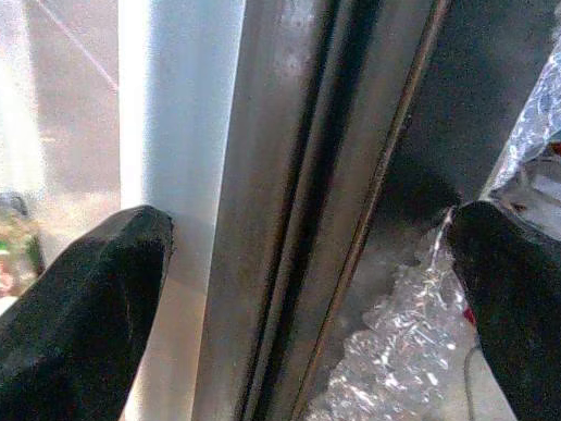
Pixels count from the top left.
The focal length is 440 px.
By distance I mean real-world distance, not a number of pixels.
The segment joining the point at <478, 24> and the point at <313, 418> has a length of 10.9 cm.
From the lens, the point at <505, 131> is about 10.6 cm away.
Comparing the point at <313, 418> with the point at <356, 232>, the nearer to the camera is the point at <356, 232>.
